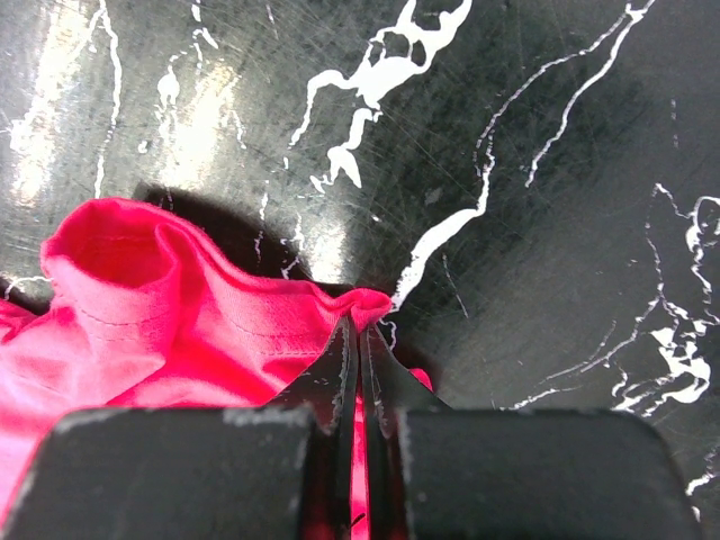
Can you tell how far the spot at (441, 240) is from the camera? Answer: I'd say 138 millimetres.
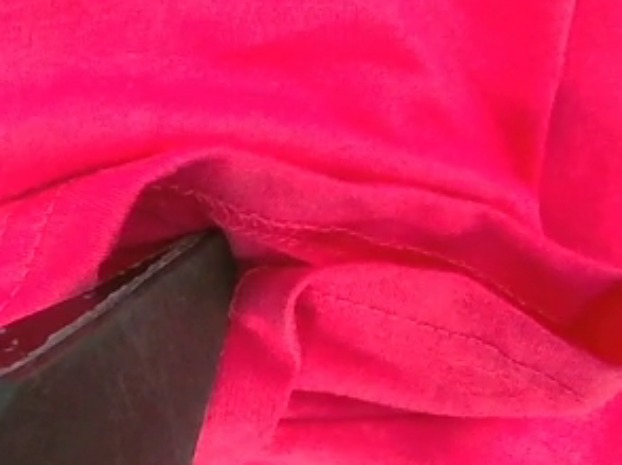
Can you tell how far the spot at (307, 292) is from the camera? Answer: I'd say 145 millimetres.
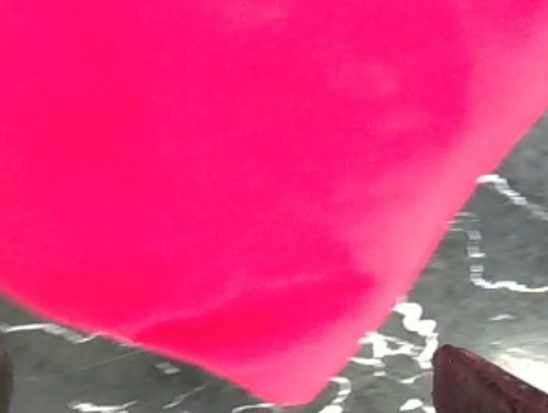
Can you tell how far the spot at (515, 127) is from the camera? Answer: I'd say 171 millimetres.
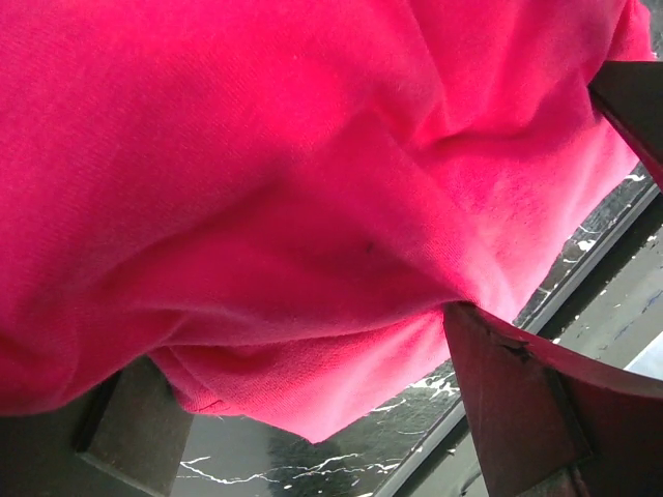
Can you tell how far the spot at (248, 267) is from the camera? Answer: I'd say 103 millimetres.
